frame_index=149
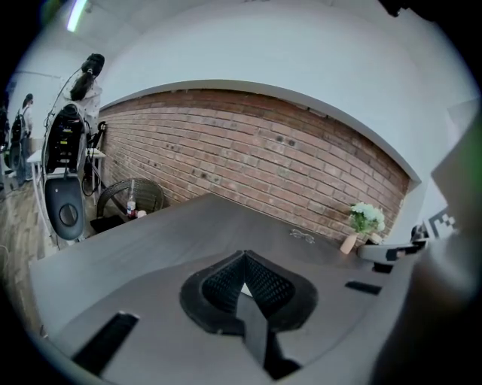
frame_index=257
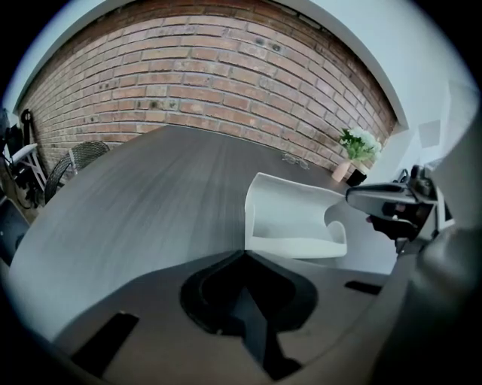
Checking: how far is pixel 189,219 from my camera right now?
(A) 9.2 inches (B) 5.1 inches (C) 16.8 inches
(B) 5.1 inches

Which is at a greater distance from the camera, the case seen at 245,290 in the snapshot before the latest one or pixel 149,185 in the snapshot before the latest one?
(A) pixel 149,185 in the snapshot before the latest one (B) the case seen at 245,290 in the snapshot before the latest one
(A) pixel 149,185 in the snapshot before the latest one

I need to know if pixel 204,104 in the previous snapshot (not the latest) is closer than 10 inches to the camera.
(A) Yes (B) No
(B) No

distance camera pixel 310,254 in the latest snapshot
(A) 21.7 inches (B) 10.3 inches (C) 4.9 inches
(C) 4.9 inches

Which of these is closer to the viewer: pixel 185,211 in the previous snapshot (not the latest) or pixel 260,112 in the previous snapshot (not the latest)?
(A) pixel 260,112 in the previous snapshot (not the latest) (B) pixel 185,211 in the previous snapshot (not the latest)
(B) pixel 185,211 in the previous snapshot (not the latest)

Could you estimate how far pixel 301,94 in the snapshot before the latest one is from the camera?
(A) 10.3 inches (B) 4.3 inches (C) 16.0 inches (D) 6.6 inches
(C) 16.0 inches

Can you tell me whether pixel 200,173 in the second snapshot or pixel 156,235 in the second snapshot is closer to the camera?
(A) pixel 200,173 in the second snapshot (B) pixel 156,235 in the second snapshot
(B) pixel 156,235 in the second snapshot

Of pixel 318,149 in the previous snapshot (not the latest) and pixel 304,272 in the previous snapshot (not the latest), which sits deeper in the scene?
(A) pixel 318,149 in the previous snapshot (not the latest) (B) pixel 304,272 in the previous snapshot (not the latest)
(A) pixel 318,149 in the previous snapshot (not the latest)

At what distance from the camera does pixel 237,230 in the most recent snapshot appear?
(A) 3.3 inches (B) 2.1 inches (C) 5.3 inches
(C) 5.3 inches

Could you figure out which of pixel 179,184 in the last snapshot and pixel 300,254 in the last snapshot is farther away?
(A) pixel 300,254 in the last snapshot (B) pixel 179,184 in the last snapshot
(B) pixel 179,184 in the last snapshot

